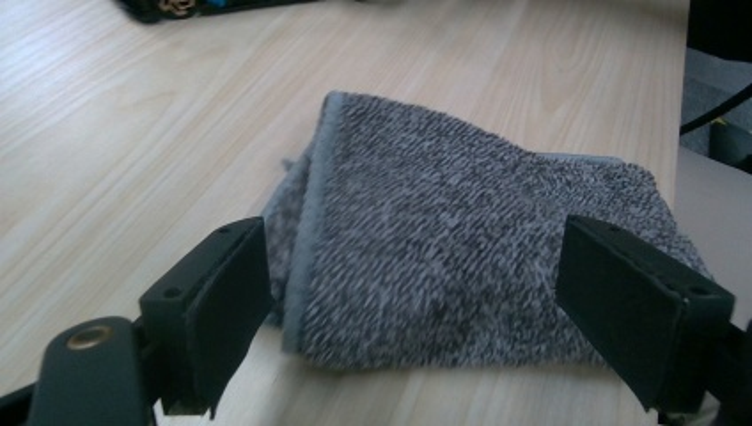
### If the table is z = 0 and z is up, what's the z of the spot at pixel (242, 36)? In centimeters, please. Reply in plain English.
The spot at pixel (242, 36) is 0.0 cm above the table.

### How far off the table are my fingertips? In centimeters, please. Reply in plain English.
To bring its tips level with the table, the hand must descend 4.3 cm.

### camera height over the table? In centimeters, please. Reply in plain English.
The camera is 14.4 cm above the table.

